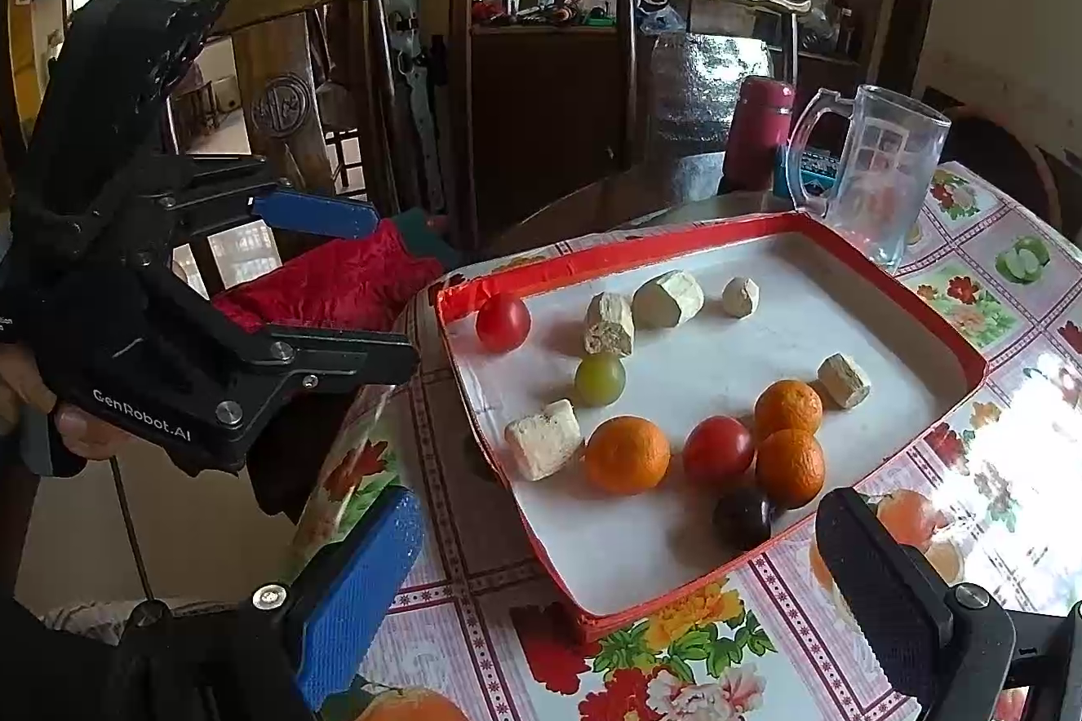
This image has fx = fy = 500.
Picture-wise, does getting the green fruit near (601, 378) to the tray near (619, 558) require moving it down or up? down
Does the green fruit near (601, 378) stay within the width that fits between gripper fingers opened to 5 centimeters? yep
